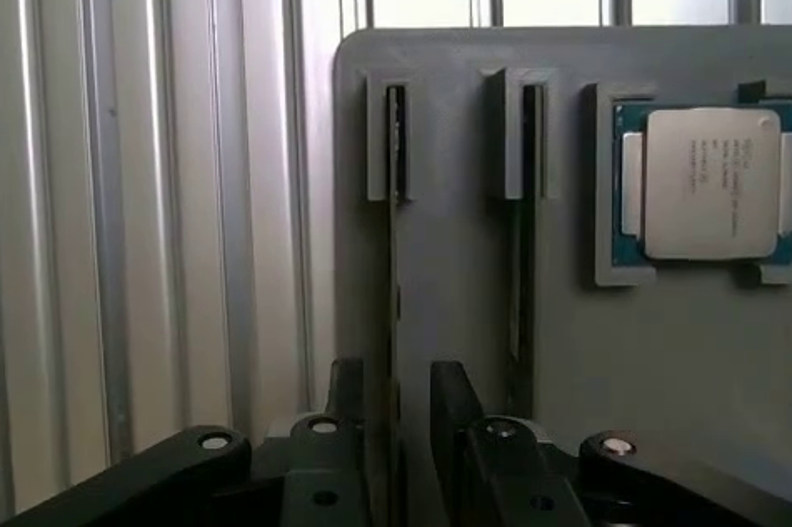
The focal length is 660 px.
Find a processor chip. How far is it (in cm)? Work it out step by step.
Pixel: (712, 157)
Endpoints: (711, 107), (711, 259)
Size in the image = 259 - 107 = 152 px
Real size ≈ 4.2 cm
Distance from the camera = focal length * real size / size in the image = 660 * 4.2 / 152 = 18.2 cm
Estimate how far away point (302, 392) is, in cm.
20.6
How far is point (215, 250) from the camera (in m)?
0.206
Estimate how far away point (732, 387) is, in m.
0.198
